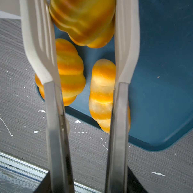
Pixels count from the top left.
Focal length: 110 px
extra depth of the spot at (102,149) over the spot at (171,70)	8.9 cm
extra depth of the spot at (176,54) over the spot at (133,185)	8.5 cm
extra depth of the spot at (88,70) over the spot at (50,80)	10.0 cm
